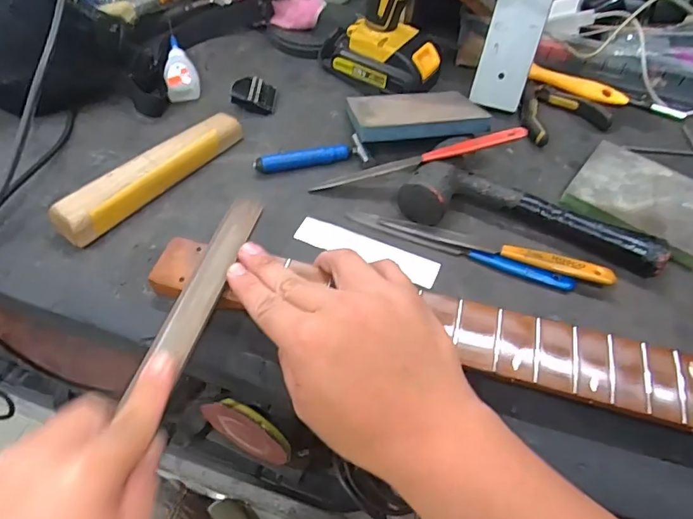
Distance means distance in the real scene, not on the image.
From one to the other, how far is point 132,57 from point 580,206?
17.73 inches

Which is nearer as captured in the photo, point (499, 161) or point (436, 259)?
point (436, 259)

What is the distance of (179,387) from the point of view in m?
0.669

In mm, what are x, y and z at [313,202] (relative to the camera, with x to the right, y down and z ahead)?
(-29, -49, 424)

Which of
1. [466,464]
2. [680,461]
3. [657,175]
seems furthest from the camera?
[657,175]

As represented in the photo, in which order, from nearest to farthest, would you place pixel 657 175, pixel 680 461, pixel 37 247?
pixel 680 461, pixel 37 247, pixel 657 175

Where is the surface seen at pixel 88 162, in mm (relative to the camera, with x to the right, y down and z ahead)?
(-234, -88, 441)

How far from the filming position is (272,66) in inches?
21.75

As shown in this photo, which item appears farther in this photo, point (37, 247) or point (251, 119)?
point (251, 119)

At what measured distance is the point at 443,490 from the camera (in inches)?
9.63

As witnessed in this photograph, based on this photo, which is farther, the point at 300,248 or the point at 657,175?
the point at 657,175

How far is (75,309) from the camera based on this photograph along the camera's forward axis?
0.351 meters

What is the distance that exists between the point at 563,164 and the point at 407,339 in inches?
11.56

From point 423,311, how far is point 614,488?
0.158 m

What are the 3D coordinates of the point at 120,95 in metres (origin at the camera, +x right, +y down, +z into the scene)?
(-0.230, -0.167, 0.495)

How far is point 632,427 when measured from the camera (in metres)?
0.311

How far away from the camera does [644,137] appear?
1.666 ft

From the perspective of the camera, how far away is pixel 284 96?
1.686ft

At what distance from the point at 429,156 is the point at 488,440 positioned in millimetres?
241

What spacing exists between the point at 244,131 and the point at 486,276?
269 millimetres

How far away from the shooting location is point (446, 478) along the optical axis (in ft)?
0.802

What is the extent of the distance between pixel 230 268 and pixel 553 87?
1.349 ft

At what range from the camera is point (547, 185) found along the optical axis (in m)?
0.453
